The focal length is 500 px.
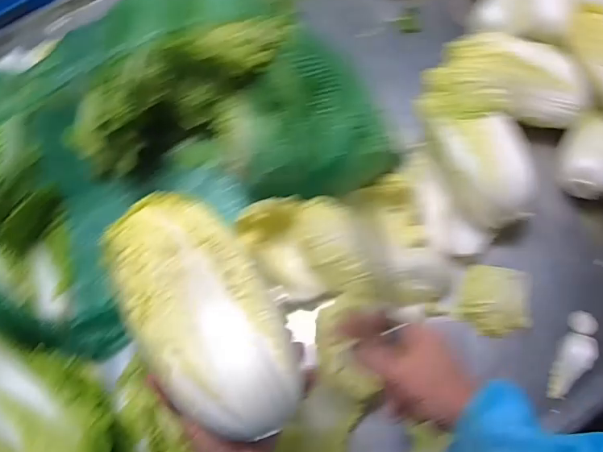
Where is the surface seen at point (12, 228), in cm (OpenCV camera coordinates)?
(-44.4, 1.9, 67.0)

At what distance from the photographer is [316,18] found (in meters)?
0.820

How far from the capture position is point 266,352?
36.3 cm

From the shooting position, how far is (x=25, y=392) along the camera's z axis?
0.560m

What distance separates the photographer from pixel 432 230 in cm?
62.8

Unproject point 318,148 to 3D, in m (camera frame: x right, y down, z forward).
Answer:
(0.021, -0.094, 0.599)

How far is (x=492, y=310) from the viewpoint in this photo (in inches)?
23.26

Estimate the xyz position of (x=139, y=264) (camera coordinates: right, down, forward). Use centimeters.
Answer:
(-12.4, 3.3, 36.7)

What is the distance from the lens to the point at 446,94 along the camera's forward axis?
628mm

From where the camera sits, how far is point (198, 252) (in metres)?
0.379

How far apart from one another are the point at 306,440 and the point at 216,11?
1.887 feet

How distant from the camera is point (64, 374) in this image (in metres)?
0.578

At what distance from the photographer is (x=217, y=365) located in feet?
1.132

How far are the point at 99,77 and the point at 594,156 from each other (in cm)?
70.8
